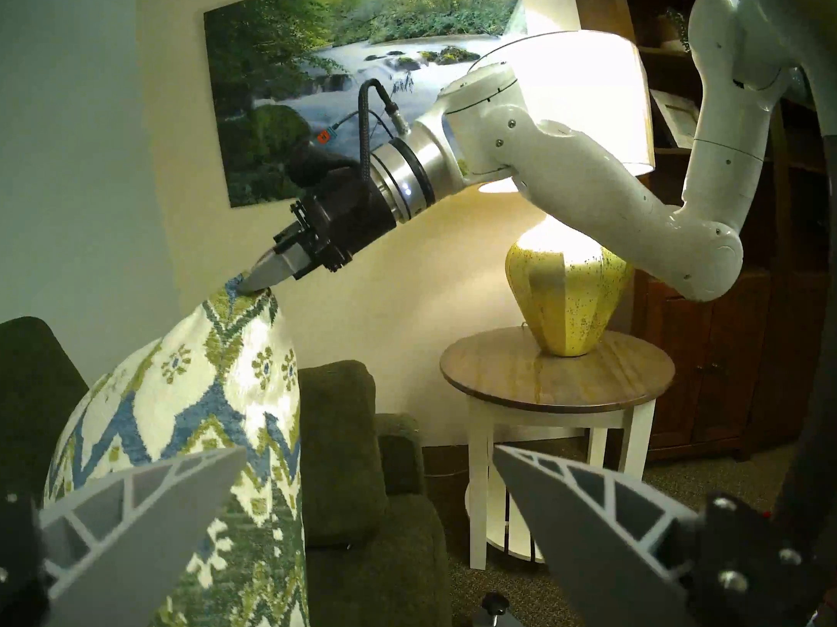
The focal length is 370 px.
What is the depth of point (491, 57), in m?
0.701
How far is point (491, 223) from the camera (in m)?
1.380
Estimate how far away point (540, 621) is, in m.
0.876
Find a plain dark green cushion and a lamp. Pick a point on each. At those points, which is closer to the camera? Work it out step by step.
Plain dark green cushion: at (344, 506), depth: about 50.8 cm
Lamp: at (583, 80), depth: about 63.1 cm
Compare the depths: 50.8 < 63.1
Closer: plain dark green cushion
